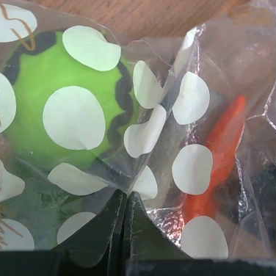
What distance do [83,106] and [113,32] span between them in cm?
10.2

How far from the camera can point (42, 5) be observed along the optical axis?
0.198 m

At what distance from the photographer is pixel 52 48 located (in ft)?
0.428

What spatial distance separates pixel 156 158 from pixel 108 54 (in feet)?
0.196

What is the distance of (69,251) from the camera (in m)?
0.073

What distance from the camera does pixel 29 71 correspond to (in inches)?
5.00

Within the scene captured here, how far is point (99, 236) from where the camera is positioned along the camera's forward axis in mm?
86

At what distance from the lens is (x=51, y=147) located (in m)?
0.132

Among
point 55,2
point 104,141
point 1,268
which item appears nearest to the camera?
point 1,268

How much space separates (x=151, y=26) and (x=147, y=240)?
178 mm

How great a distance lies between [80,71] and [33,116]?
0.029 metres

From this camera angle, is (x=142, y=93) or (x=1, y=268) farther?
(x=142, y=93)

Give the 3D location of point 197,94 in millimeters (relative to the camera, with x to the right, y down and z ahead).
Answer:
(34, -25, 163)

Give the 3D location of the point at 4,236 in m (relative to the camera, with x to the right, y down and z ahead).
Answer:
(-0.070, 0.052, 0.148)

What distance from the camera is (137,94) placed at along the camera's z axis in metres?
0.145

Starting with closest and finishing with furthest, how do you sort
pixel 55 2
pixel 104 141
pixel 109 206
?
pixel 109 206, pixel 104 141, pixel 55 2

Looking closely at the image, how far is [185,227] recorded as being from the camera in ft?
0.532

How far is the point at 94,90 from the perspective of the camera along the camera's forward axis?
13.2 cm

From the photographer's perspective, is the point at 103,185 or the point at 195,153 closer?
the point at 103,185

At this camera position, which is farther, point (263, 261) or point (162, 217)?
point (162, 217)

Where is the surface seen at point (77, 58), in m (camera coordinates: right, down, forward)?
(-0.027, -0.036, 0.131)

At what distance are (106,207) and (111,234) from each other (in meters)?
0.028
